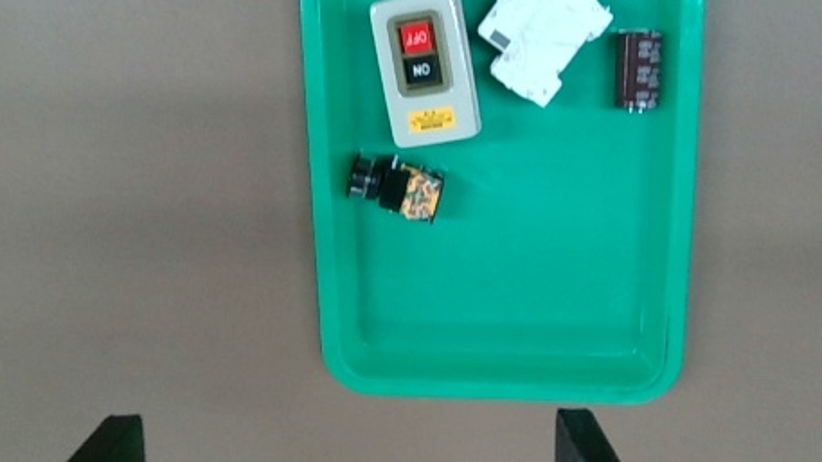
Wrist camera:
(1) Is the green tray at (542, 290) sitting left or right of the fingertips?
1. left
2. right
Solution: 2
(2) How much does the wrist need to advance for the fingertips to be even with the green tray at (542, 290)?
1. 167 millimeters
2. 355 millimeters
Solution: 2
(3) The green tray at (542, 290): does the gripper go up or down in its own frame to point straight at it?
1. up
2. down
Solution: 2
